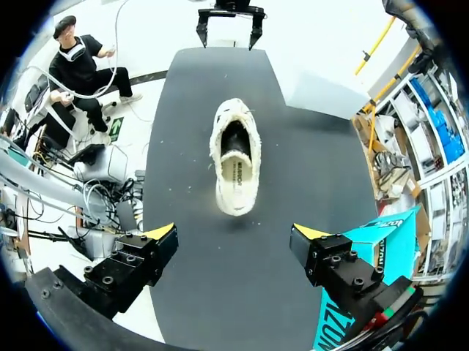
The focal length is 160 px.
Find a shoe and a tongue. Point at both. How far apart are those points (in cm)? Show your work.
Shoe: at (235, 139), depth: about 29.1 cm
Tongue: at (231, 153), depth: about 26.5 cm
Offset across the image: about 3.2 cm
Depth offset = 29.1 - 26.5 = 2.6 cm
Straight-line distance = sqrt(offset across the image^2 + depth offset^2) = sqrt(3.2^2 + 2.6^2) = 4.1 cm
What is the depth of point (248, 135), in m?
0.308
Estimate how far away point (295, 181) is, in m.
0.344
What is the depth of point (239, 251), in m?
0.283
